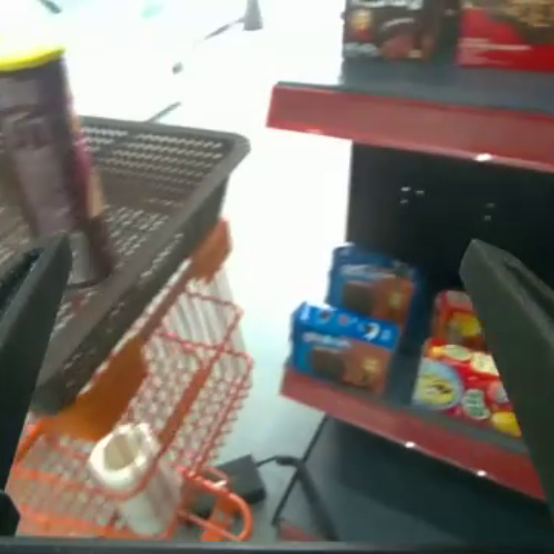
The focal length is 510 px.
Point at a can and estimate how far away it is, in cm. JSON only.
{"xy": [22, 76], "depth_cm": 29.3}
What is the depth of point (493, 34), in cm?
40.8
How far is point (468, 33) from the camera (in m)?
0.414
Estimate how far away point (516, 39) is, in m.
0.404
